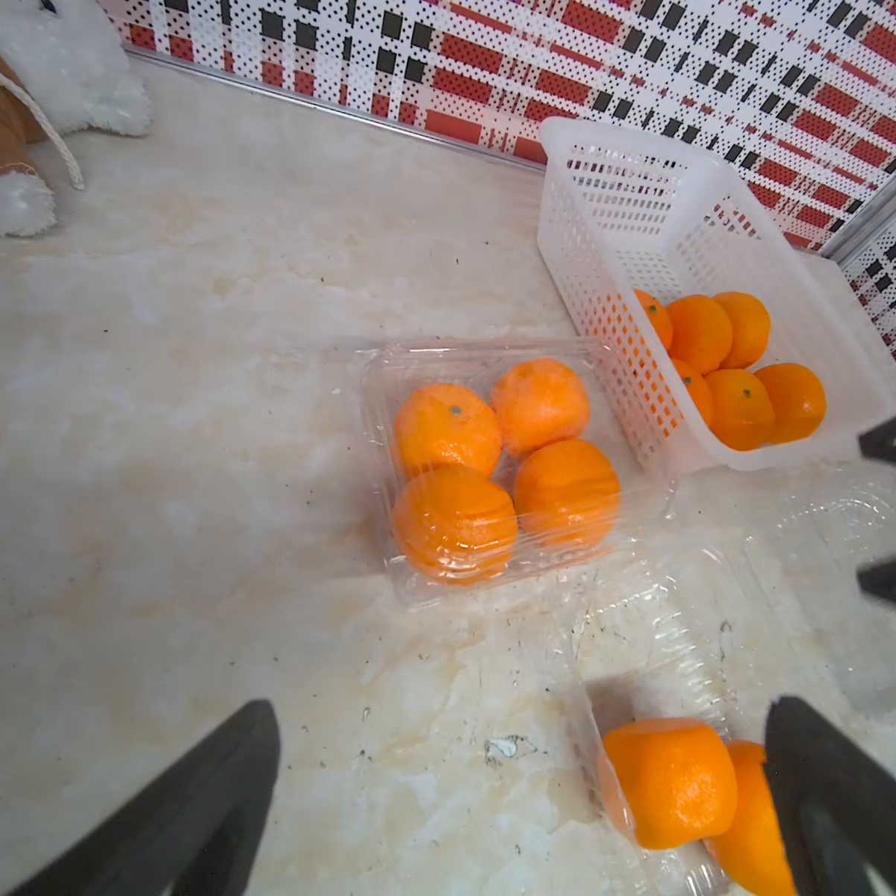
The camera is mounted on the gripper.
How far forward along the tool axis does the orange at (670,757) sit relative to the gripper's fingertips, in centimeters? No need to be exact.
10
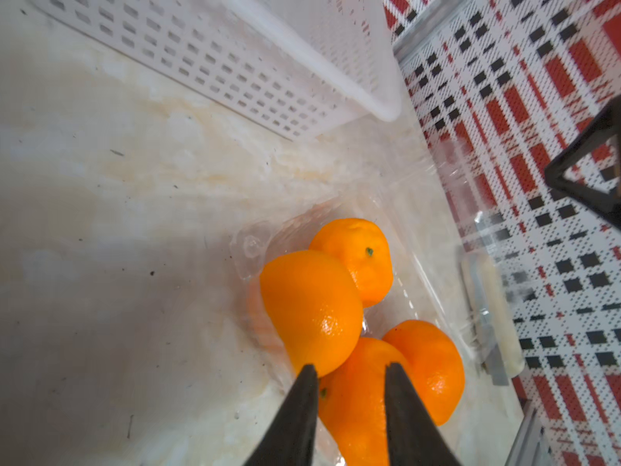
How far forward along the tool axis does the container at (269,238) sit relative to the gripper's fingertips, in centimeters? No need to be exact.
13
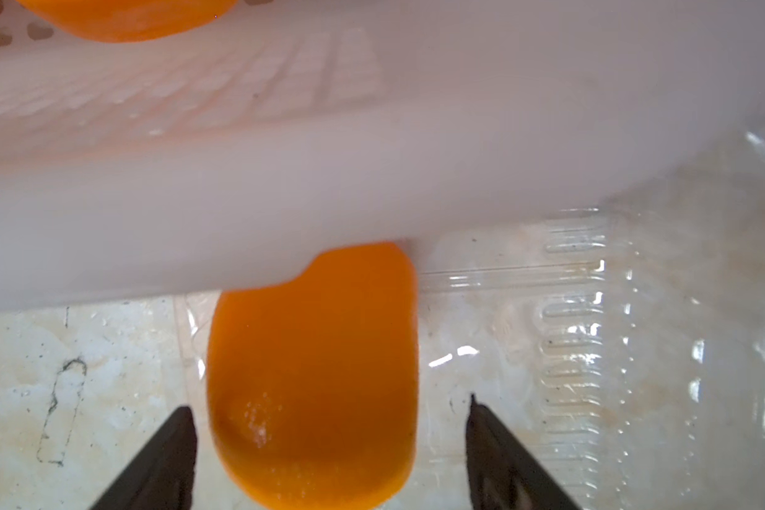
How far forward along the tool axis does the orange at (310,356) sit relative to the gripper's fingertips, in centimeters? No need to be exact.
2
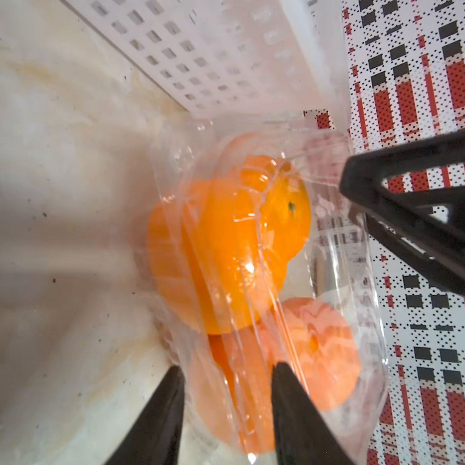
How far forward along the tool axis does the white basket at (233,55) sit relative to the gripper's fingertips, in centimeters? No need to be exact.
9
